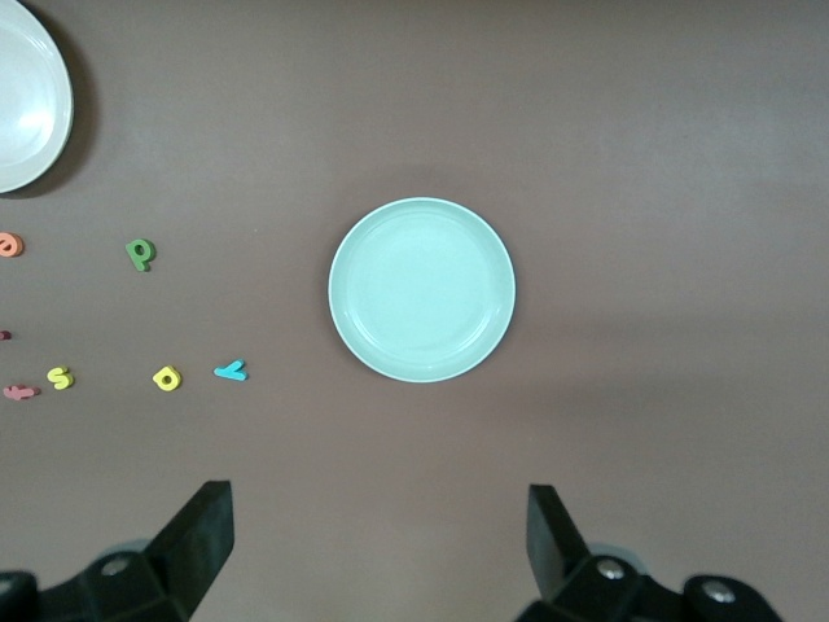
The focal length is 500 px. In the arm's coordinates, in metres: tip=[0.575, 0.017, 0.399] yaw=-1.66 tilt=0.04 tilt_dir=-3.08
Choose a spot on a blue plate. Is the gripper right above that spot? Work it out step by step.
Blue plate: at (421, 284)
Going straight down, the gripper lands at: (402, 310)
Offset right in the image ~ 0.023 m
Offset up in the image ~ 0.028 m
Image right, in the arm's axes = (cos(yaw), sin(yaw)) = (cos(-1.66), sin(-1.66)) = (-0.089, -0.996)
Image up, in the arm's axes = (-sin(yaw), cos(yaw)) = (0.996, -0.089)
Move = offset right * image right + offset up * image up = 0.023 * (-0.089, -0.996) + 0.028 * (0.996, -0.089) = (0.026, -0.025) m
Goal = tip + move = (0.575, 0.017) + (0.026, -0.025) = (0.601, -0.008) m
Distance to move = sqrt(0.026**2 + (-0.025)**2) = 0.036 m
Lined up (within 0.02 m)? 0.036 >= 0.02, so no
